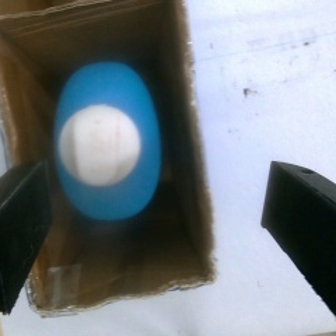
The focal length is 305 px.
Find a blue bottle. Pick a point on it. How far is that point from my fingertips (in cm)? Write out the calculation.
Where the fingertips would meet: at (153, 188), depth ≈ 11.4 cm
Blue bottle: at (107, 143), depth ≈ 12.3 cm
Forward = object depth - fingertip depth = 12.3 - 11.4 = 0.9 cm
Right of the fingertips ≈ -1.8 cm
Down from the fingertips ≈ -1.8 cm
Straight-line distance = sqrt(forward^2 + right^2 + down^2) = sqrt(0.9^2 + (-1.8)^2 + (-1.8)^2) = 2.7 cm
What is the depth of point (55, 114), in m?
0.23
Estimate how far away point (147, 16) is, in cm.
17.1
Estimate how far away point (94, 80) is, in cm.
15.2
